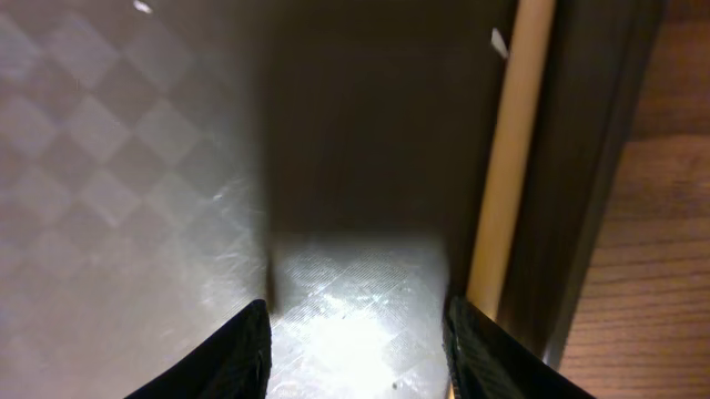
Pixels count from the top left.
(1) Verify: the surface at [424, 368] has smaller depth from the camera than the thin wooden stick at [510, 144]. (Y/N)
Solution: N
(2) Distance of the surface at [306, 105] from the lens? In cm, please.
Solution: Close to 8.6 centimeters.
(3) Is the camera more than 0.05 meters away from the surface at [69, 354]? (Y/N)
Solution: Y
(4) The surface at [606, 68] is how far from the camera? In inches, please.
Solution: Depth: 3.3 inches.
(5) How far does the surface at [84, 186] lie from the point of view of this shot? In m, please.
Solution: I'd estimate 0.095 meters.
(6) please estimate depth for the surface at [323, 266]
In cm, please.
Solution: It's about 10.0 centimeters away.
